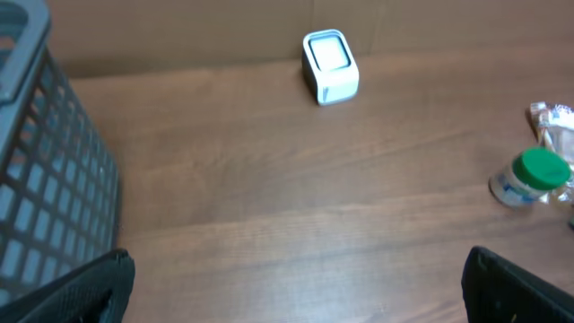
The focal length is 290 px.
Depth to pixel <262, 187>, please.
Roughly 492 millimeters.

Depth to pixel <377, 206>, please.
Roughly 477 millimeters.

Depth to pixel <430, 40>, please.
Roughly 685 millimeters.

